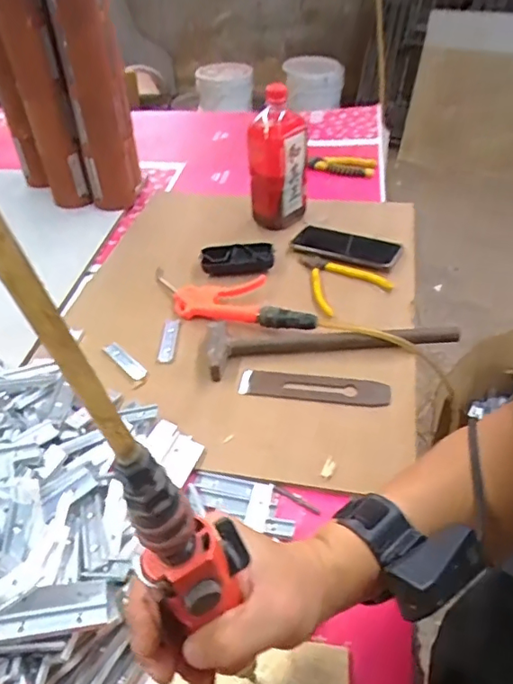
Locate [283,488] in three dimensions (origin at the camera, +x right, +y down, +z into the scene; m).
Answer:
(0.026, 0.145, 0.527)

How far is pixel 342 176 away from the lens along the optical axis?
0.986 meters

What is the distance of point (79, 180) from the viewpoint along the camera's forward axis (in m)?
0.901

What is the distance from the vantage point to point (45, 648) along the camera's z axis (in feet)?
1.267

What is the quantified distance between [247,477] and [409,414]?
0.189m

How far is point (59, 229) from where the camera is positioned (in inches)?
35.29

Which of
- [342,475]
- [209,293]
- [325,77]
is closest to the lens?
[342,475]

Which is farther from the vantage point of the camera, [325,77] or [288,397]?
[325,77]

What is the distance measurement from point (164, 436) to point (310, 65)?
189.5 cm

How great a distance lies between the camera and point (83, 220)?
0.897 metres

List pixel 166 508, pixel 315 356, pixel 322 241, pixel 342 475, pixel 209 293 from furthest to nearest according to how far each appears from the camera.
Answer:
pixel 322 241, pixel 209 293, pixel 315 356, pixel 342 475, pixel 166 508

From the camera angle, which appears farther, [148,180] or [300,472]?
[148,180]

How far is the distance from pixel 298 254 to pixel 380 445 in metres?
0.350

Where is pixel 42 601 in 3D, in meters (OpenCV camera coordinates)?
(-0.160, 0.194, 0.398)

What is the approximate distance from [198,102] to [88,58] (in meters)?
1.567

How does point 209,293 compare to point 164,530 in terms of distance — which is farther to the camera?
point 209,293

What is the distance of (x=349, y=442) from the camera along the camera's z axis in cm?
55.3

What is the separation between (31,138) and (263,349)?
0.558m

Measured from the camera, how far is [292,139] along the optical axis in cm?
77.0

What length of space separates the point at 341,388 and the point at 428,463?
188 millimetres

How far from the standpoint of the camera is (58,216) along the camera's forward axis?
0.920 metres

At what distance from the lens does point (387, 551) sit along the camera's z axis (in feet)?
1.159

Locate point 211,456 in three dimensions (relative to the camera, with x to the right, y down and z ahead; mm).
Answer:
(-47, 119, 550)
